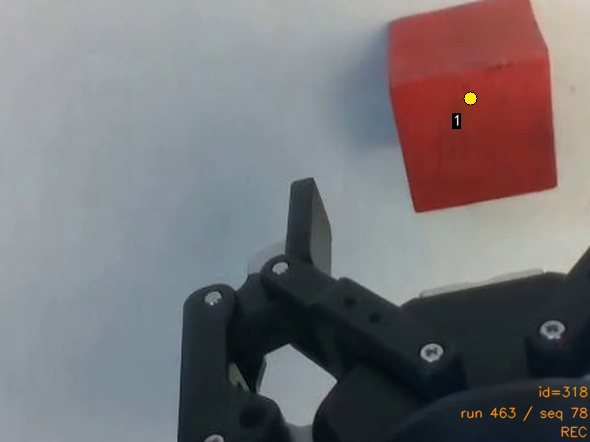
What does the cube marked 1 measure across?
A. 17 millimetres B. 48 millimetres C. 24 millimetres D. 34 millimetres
B.
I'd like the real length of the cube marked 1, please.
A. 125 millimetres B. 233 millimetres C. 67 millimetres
C.
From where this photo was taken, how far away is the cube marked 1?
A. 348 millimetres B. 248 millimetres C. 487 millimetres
B.
